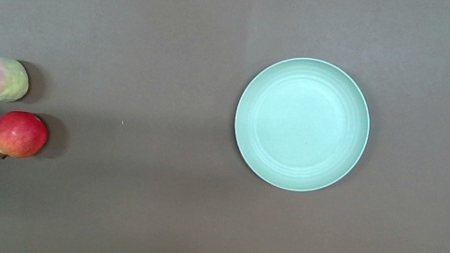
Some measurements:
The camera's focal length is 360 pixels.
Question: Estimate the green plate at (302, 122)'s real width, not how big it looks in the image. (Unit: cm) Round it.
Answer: About 22 cm.

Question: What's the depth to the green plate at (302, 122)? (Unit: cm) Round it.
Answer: About 62 cm.

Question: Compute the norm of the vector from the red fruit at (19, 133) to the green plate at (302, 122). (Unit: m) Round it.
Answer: About 0.47 m.

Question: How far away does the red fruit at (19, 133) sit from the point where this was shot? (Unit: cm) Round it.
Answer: About 58 cm.

